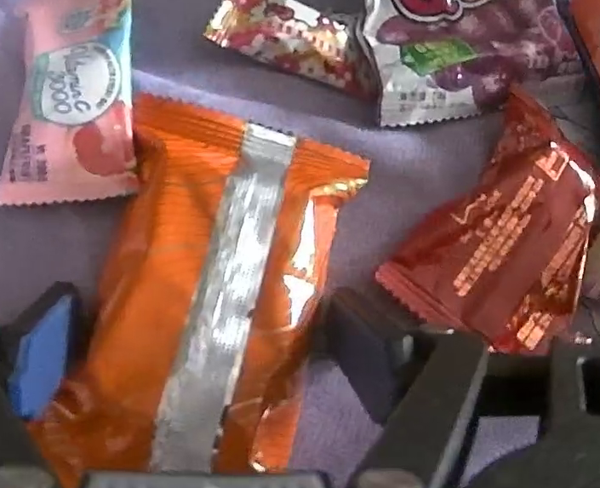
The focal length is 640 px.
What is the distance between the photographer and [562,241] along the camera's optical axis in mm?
177

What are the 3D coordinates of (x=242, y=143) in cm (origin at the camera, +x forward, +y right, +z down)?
(15.6, -1.4, -2.5)

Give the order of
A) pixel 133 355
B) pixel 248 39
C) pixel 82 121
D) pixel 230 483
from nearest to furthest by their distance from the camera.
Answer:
pixel 230 483 < pixel 133 355 < pixel 82 121 < pixel 248 39

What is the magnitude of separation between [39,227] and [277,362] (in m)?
0.080

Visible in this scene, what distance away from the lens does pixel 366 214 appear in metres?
0.187

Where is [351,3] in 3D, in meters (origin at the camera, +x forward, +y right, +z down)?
(0.217, 0.020, -0.085)

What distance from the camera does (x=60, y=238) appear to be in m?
0.168

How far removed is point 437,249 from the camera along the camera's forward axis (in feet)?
0.574

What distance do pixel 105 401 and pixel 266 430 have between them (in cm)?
3.6

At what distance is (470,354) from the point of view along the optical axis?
0.330 feet

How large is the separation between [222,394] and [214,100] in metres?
0.096

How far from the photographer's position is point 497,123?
0.208 meters

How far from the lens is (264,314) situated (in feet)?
0.464

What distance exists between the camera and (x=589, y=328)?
187 mm

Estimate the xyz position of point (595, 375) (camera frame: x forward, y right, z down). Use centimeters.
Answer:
(9.3, 4.7, 2.2)

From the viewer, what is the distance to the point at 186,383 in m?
0.133

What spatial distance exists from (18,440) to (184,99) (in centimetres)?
13.9

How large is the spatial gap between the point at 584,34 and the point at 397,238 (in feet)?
0.348

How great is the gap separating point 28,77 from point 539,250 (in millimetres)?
158

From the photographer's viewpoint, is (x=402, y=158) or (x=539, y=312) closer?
(x=539, y=312)

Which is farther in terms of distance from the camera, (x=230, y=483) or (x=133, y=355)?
(x=133, y=355)

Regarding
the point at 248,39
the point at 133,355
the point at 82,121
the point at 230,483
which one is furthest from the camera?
the point at 248,39

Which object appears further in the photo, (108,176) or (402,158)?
(402,158)
